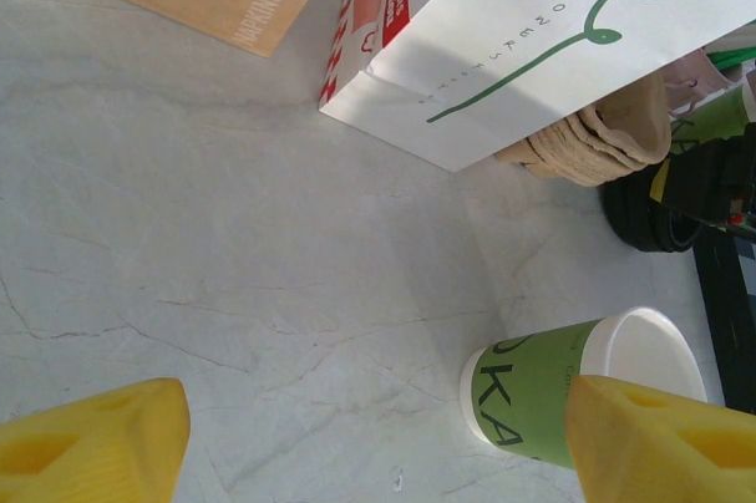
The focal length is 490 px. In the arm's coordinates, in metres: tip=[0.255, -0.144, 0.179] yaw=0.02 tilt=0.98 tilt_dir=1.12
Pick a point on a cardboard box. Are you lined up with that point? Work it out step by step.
Cardboard box: at (485, 29)
Going straight down, the gripper lands at: (169, 409)
Error right in the image ≈ 0.088 m
Error up in the image ≈ 0.163 m
Image right, in the arm's axes = (cos(yaw), sin(yaw)) = (cos(0.02), sin(0.02)) = (1.000, 0.020)
Image up, in the arm's axes = (-sin(yaw), cos(yaw)) = (-0.020, 1.000)
Move = error right × image right + error up × image up = 0.088 × (1.000, 0.020) + 0.163 × (-0.020, 1.000) = (0.085, 0.165) m
Goal = tip + move = (0.255, -0.144) + (0.085, 0.165) = (0.340, 0.021) m
Distance to move = √(0.085² + 0.165²) = 0.186 m
Lined up (within 0.02 m)? 0.186 ≥ 0.02, so no
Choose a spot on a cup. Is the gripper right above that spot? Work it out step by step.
Cup: at (516, 384)
Going straight down, the gripper lands at: (169, 409)
Error right in the image ≈ 0.163 m
Error up in the image ≈ 0.012 m
Image right, in the arm's axes = (cos(yaw), sin(yaw)) = (cos(0.02), sin(0.02)) = (1.000, 0.020)
Image up, in the arm's axes = (-sin(yaw), cos(yaw)) = (-0.020, 1.000)
Move = error right × image right + error up × image up = 0.163 × (1.000, 0.020) + 0.012 × (-0.020, 1.000) = (0.163, 0.015) m
Goal = tip + move = (0.255, -0.144) + (0.163, 0.015) = (0.418, -0.129) m
Distance to move = √(0.163² + 0.015²) = 0.164 m
Lined up (within 0.02 m)? 0.164 ≥ 0.02, so no
